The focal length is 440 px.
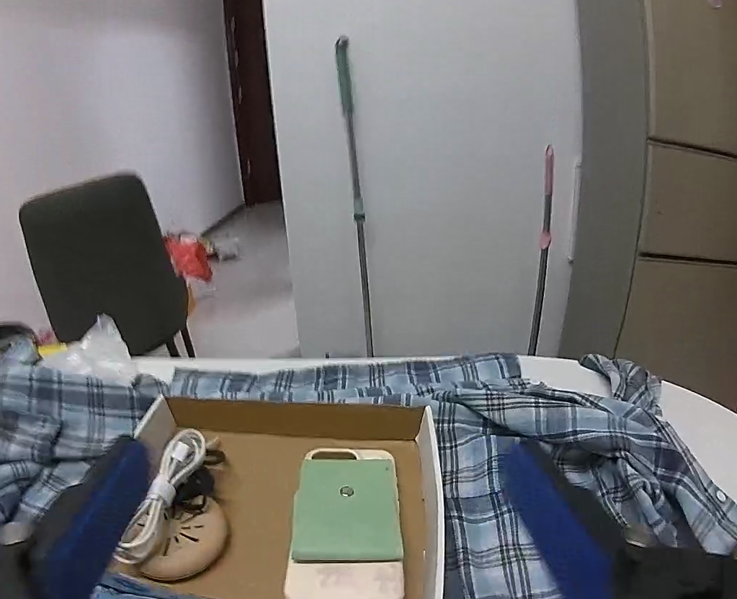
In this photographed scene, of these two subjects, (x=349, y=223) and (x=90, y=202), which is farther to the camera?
(x=349, y=223)

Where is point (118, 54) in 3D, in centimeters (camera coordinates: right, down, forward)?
(-146.5, -151.5, 206.7)

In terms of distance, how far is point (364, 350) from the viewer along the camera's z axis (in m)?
1.60

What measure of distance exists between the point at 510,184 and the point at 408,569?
1231 millimetres

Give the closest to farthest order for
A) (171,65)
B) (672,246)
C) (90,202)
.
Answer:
1. (672,246)
2. (90,202)
3. (171,65)

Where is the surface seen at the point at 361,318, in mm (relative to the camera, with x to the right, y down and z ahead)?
(-25, 67, 1542)

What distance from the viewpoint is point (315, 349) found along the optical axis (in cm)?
161.9

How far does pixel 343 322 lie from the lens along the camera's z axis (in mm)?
1560

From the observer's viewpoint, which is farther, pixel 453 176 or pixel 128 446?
pixel 453 176

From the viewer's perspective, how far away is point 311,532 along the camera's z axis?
25.2cm

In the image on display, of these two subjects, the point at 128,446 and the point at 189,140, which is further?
the point at 189,140

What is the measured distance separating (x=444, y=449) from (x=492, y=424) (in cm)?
4.9

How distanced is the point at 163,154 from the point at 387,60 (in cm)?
215.3

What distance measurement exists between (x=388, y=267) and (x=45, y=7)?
6.970ft

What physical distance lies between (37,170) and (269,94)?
251.7 cm

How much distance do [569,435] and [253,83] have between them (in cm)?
409.8

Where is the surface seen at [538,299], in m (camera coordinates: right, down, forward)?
(0.446, -0.002, 1.101)

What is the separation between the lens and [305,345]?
1615 mm

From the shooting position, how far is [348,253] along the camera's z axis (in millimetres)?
1444

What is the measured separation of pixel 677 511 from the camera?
0.23 metres

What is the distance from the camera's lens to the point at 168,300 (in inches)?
44.96

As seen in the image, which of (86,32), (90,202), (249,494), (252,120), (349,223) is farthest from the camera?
(252,120)

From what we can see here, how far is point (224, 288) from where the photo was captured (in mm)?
2533
